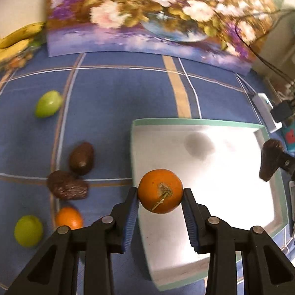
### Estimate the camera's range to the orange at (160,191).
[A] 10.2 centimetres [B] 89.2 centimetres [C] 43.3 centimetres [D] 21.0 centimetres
A

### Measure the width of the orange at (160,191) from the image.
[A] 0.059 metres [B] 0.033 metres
B

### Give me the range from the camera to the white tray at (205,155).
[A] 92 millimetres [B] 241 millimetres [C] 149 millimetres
B

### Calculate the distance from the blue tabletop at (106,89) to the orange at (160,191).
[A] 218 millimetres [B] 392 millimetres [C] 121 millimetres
A

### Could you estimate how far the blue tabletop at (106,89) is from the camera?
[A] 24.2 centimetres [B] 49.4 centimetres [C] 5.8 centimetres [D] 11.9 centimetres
A

